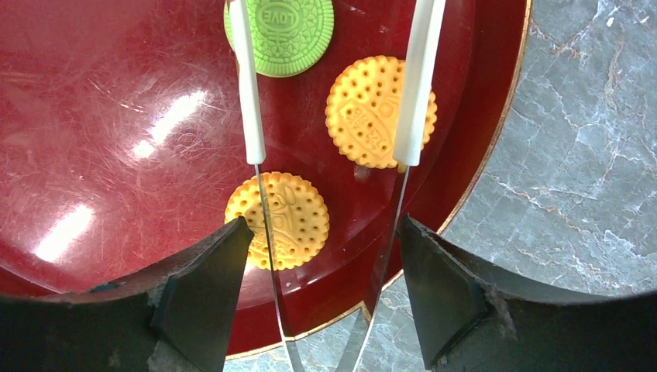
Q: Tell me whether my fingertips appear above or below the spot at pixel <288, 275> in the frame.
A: above
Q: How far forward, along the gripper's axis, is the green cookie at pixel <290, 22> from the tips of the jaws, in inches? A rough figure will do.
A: about 2 in
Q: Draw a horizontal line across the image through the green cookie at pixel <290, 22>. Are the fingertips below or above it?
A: below
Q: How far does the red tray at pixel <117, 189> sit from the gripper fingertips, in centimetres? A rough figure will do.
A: about 10 cm
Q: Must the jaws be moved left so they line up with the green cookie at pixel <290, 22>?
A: yep
